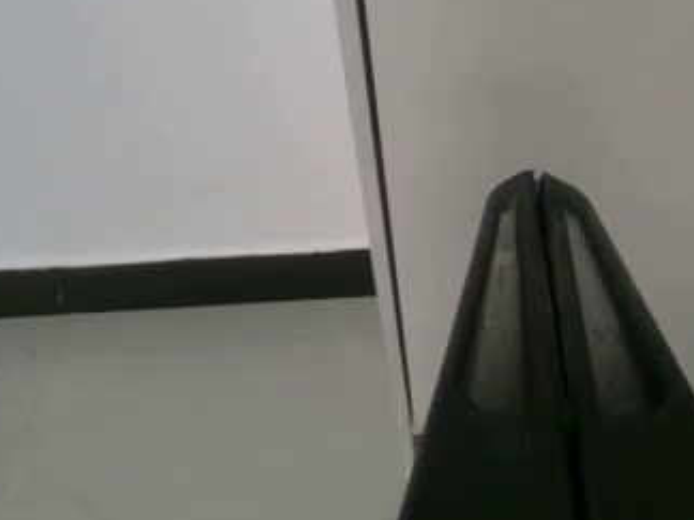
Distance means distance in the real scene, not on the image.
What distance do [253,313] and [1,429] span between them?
0.837 feet

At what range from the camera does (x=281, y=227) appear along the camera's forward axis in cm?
74.4

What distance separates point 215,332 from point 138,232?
131mm

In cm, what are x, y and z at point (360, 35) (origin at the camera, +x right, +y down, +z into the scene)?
(0.6, -8.9, 27.7)

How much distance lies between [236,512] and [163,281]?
0.862ft

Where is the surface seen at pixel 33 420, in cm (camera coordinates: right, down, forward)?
(-29.7, 15.4, 75.6)

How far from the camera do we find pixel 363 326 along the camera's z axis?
0.770 metres

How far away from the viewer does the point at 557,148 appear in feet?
1.047

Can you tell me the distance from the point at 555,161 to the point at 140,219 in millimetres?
519

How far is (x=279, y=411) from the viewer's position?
0.718 meters

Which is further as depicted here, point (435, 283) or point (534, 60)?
point (435, 283)

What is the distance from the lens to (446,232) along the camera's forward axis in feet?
1.174

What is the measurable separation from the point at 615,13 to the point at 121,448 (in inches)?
24.21

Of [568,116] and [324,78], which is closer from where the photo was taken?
[568,116]

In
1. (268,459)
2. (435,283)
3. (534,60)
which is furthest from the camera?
(268,459)

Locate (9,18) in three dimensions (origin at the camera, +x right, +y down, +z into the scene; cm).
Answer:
(-26.0, -19.1, 59.9)

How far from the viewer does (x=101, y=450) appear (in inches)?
28.38

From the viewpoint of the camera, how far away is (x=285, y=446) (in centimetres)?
69.2

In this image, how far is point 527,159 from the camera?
32.4 cm

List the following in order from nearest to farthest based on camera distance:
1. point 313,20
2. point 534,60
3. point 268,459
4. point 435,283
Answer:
point 534,60, point 435,283, point 313,20, point 268,459

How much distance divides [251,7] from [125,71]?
0.417ft

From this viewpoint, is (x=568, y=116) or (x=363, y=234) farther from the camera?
(x=363, y=234)

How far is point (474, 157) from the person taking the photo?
0.323m
